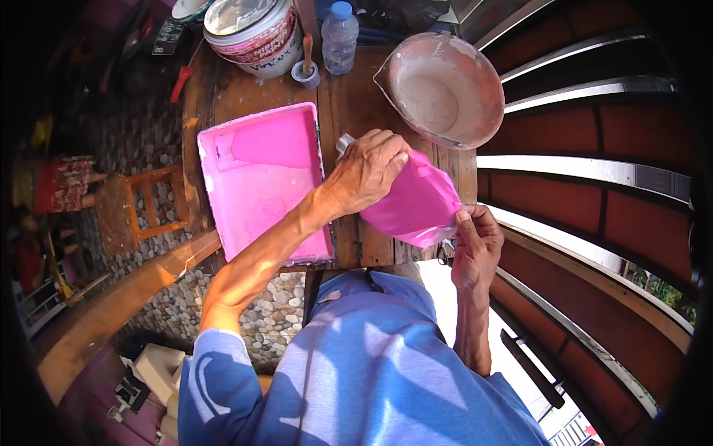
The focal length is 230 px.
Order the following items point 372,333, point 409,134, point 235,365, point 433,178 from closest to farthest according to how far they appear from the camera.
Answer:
point 235,365 < point 433,178 < point 372,333 < point 409,134

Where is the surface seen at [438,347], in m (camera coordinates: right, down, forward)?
(0.111, 0.165, 0.272)

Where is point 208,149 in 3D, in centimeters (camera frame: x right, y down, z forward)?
(-35.2, -18.6, 43.2)

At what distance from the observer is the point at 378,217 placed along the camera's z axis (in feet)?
1.369

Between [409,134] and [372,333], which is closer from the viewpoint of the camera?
[372,333]

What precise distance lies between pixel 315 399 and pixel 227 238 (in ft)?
1.510

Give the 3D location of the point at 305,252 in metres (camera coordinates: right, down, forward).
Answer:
(-0.123, 0.058, 0.530)

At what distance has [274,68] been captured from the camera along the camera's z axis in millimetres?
396

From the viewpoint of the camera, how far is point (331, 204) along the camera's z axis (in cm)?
25.8

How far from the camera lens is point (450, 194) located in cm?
25.7

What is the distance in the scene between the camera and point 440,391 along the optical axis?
194 millimetres

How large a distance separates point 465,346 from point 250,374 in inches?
11.78

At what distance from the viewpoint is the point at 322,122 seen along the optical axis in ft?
1.597

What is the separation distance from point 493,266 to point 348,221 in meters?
0.364

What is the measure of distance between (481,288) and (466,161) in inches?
15.42

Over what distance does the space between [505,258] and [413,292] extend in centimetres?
26.8

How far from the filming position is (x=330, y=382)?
0.654 feet

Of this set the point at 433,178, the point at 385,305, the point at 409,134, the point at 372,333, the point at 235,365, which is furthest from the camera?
the point at 409,134

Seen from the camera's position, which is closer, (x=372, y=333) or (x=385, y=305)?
(x=372, y=333)

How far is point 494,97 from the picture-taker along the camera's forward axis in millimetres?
350

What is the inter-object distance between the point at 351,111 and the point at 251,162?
0.868 ft

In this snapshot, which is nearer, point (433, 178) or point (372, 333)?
point (433, 178)

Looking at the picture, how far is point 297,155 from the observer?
0.477 m
